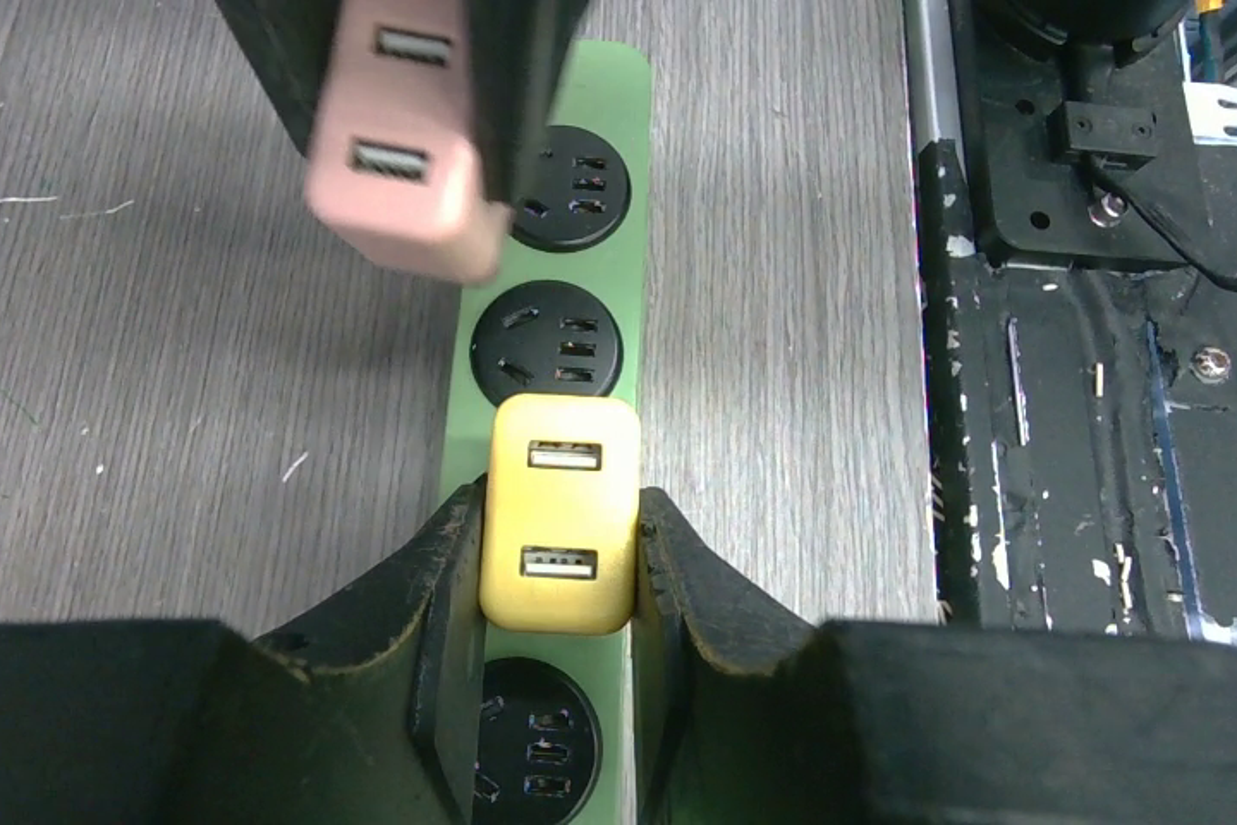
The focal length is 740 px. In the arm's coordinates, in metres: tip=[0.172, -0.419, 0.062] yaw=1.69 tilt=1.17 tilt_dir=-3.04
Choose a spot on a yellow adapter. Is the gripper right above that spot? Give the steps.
Yellow adapter: at (562, 497)
Spot straight below the gripper: (552, 506)
Offset right in the picture ≈ 0.001 m
Offset up in the picture ≈ -0.003 m
Picture right, in the arm's axes = (cos(yaw), sin(yaw)) = (cos(1.69), sin(1.69)) = (-0.119, 0.993)
Picture up, in the arm's axes = (-sin(yaw), cos(yaw)) = (-0.993, -0.119)
Move = offset right · picture right + offset up · picture up = 0.001 · (-0.119, 0.993) + (-0.003) · (-0.993, -0.119) = (0.003, 0.001) m
Target = tip + move = (0.172, -0.419) + (0.003, 0.001) = (0.175, -0.418) m
Distance to move = √(0.003² + 0.001²) = 0.003 m
Lined up (within 0.02 m)? 0.003 < 0.02, so yes
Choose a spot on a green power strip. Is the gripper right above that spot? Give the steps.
Green power strip: at (603, 102)
Spot straight below the gripper: (552, 506)
Offset right in the picture ≈ 0.013 m
Offset up in the picture ≈ 0.111 m
Picture right, in the arm's axes = (cos(yaw), sin(yaw)) = (cos(1.69), sin(1.69)) = (-0.119, 0.993)
Picture up, in the arm's axes = (-sin(yaw), cos(yaw)) = (-0.993, -0.119)
Move = offset right · picture right + offset up · picture up = 0.013 · (-0.119, 0.993) + 0.111 · (-0.993, -0.119) = (-0.112, 0.000) m
Target = tip + move = (0.172, -0.419) + (-0.112, 0.000) = (0.060, -0.419) m
Distance to move = √((-0.112)² + 0.000²) = 0.112 m
Lined up (within 0.02 m)? 0.112 ≥ 0.02, so no
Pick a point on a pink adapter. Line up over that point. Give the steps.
Pink adapter: at (396, 172)
Spot straight below the gripper: (552, 506)
Offset right in the picture ≈ -0.025 m
Offset up in the picture ≈ 0.041 m
Picture right, in the arm's axes = (cos(yaw), sin(yaw)) = (cos(1.69), sin(1.69)) = (-0.119, 0.993)
Picture up, in the arm's axes = (-sin(yaw), cos(yaw)) = (-0.993, -0.119)
Move = offset right · picture right + offset up · picture up = -0.025 · (-0.119, 0.993) + 0.041 · (-0.993, -0.119) = (-0.038, -0.030) m
Target = tip + move = (0.172, -0.419) + (-0.038, -0.030) = (0.134, -0.449) m
Distance to move = √((-0.038)² + (-0.030)²) = 0.048 m
Lined up to begin with (within 0.02 m)? 0.048 ≥ 0.02, so no
